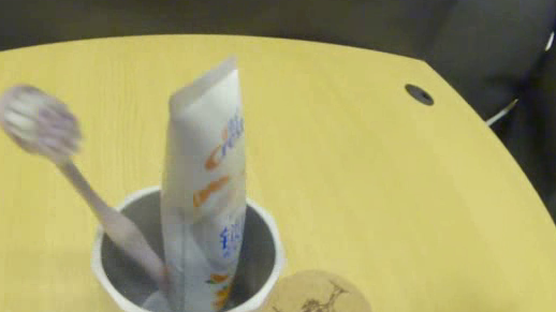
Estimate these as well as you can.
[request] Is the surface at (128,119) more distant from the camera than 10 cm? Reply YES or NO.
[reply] YES
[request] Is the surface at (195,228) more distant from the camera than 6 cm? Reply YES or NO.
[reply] YES
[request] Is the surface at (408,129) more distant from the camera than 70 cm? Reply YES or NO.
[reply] NO
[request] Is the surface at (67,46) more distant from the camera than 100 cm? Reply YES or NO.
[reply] NO
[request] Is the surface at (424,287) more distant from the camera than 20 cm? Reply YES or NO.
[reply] YES
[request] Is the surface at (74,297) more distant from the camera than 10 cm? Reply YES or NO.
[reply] YES
